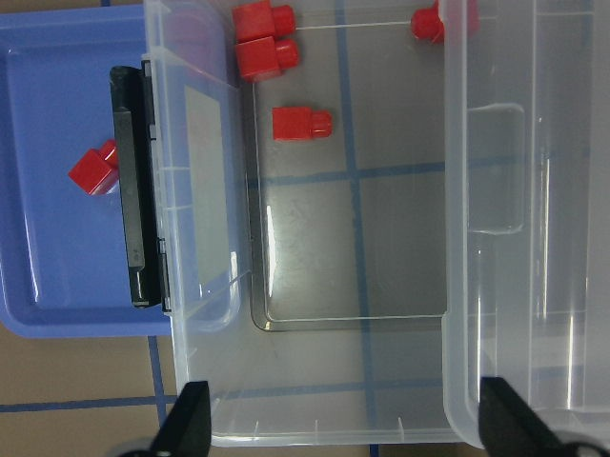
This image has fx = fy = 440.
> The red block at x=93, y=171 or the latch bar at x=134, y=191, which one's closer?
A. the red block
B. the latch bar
B
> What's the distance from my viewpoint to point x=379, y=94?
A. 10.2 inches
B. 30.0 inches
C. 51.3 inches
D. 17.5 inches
D
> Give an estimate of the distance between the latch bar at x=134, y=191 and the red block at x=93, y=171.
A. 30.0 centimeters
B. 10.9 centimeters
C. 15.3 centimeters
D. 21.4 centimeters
C
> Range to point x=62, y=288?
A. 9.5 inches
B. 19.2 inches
B
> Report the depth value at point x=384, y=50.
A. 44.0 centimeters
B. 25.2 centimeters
A
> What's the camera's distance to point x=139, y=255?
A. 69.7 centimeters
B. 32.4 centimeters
B
